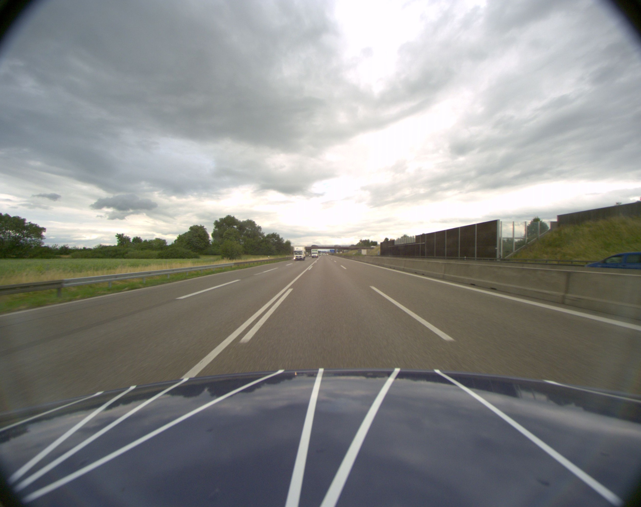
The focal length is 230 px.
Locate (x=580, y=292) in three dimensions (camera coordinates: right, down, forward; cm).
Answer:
(646, 90, 562)

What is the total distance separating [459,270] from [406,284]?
8.19 ft

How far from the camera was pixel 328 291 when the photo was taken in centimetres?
969

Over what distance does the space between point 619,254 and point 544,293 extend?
103ft

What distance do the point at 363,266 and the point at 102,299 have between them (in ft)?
68.0

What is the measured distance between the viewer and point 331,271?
1995cm

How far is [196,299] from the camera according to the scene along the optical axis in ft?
28.9

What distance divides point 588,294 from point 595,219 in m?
42.2

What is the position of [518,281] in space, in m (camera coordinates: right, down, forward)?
(6.53, 0.85, 7.46)

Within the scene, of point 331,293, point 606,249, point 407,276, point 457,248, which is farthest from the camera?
point 457,248

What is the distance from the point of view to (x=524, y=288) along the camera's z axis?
285 inches

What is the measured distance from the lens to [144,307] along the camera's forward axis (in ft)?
24.9

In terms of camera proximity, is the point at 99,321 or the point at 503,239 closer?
the point at 99,321

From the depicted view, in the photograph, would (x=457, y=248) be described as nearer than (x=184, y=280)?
No

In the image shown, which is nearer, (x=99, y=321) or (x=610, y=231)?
(x=99, y=321)

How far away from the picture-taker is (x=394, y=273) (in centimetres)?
1681

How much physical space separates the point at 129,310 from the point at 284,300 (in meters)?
4.86

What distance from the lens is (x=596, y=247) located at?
27.3 m

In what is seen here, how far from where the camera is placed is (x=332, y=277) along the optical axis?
49.1 feet

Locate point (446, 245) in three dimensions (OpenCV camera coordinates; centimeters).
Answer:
(2792, -229, 5015)

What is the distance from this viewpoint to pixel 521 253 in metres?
36.0

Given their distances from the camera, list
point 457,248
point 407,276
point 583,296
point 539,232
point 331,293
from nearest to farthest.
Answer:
point 583,296
point 331,293
point 407,276
point 539,232
point 457,248

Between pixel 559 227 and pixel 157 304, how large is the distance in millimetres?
53706
